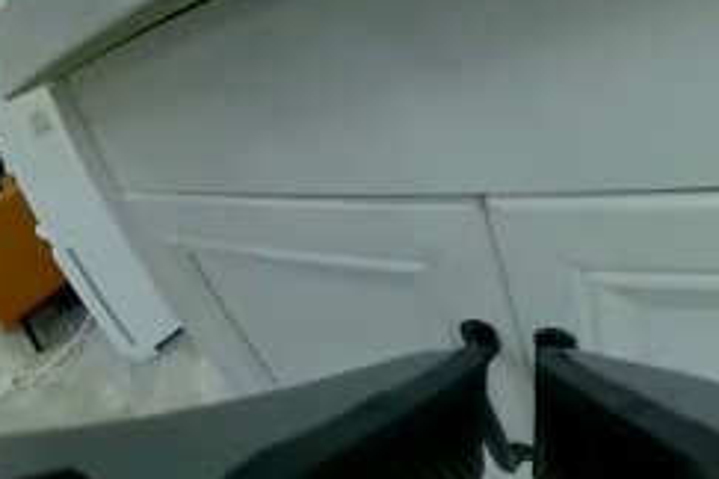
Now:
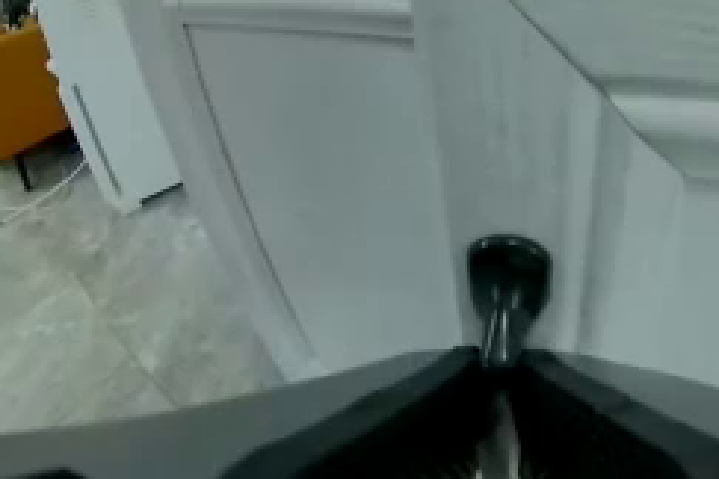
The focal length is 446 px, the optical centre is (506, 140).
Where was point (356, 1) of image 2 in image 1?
[356, 257]
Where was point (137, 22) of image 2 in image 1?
[141, 242]
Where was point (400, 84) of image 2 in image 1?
[410, 312]
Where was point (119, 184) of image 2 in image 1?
[130, 334]
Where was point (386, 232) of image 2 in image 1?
hidden
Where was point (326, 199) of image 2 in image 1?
hidden
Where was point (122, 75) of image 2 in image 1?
[111, 228]
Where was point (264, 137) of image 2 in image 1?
[291, 339]
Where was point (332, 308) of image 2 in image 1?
hidden
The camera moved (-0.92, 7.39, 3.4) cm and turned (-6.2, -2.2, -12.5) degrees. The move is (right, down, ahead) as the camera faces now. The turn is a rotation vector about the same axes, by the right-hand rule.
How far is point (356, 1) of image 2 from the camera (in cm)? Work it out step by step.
Same point in image 1: (356, 257)
Lens distortion: too large to triangulate
Depth by eye ≈ 17.3 cm
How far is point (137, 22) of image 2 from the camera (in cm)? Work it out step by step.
Same point in image 1: (141, 242)
Lens distortion: too large to triangulate
Depth by eye ≈ 27.1 cm
